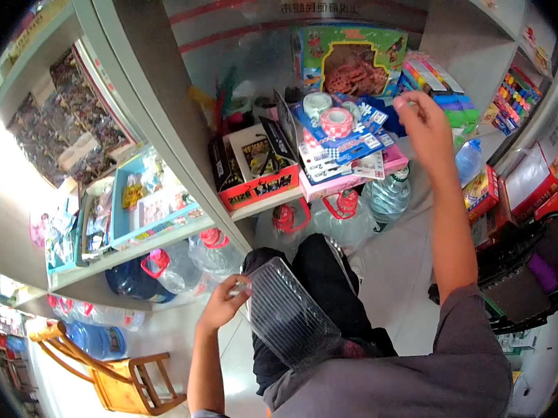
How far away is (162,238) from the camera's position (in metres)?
0.400

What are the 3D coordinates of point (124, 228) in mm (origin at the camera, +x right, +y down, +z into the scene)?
(-361, 43, 404)

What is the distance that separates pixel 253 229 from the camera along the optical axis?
839mm

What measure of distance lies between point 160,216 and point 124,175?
0.194 meters

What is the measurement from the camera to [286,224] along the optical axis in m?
0.727

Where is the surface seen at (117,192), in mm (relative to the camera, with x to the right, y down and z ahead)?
(-398, -43, 418)

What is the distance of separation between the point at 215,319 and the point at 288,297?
0.209 metres

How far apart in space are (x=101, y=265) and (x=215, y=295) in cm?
29.8

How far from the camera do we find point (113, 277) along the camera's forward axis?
0.645 m

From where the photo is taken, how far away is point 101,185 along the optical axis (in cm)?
42.0

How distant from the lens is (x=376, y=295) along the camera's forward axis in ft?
3.257

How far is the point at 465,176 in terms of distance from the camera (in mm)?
886

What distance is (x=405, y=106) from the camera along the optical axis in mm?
232

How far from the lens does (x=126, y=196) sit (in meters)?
0.432

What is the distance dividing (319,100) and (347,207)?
0.465 metres

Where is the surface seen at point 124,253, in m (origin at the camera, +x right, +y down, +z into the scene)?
(-0.360, 0.100, 0.393)
